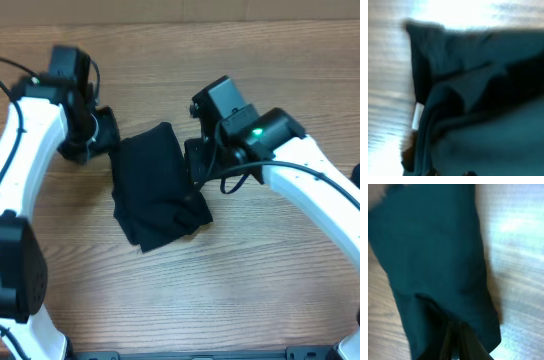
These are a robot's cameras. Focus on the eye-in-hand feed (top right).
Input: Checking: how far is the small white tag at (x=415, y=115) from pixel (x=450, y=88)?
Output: About 3.9 cm.
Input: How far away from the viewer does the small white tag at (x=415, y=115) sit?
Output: Roughly 20.0 cm from the viewpoint.
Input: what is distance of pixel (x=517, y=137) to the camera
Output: 21.6 cm or so.
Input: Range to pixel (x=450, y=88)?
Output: Looks like 19.7 cm.
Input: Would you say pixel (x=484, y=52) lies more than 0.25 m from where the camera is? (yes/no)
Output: No.
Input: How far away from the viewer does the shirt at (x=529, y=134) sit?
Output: 21.8 cm, roughly.
